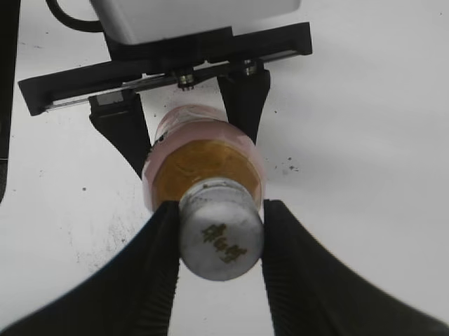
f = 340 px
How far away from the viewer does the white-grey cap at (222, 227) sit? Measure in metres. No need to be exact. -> 0.10 m
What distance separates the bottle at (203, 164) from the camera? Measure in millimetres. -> 137 mm
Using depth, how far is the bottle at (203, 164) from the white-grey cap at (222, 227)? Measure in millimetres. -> 42 mm
